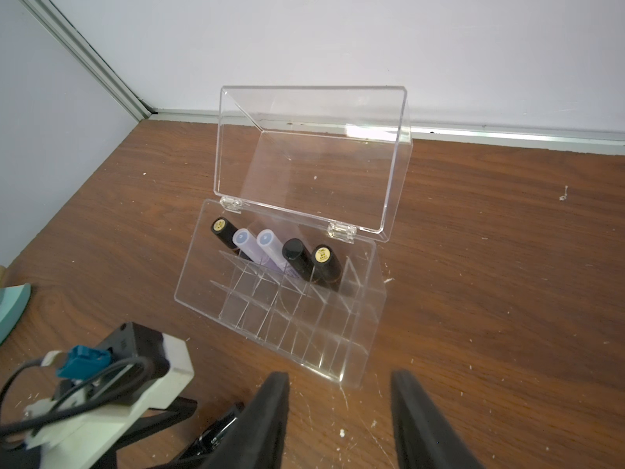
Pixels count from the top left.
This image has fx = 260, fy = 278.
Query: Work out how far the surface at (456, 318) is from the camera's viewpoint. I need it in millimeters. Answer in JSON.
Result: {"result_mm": 239}
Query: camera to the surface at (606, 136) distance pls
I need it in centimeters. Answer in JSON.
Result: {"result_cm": 27.3}
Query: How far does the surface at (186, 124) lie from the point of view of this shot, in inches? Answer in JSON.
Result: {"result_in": 23.3}
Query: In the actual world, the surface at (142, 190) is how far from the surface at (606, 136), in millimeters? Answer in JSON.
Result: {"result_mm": 689}
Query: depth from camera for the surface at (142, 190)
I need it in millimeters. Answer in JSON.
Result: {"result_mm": 509}
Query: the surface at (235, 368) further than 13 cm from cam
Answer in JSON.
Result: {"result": true}
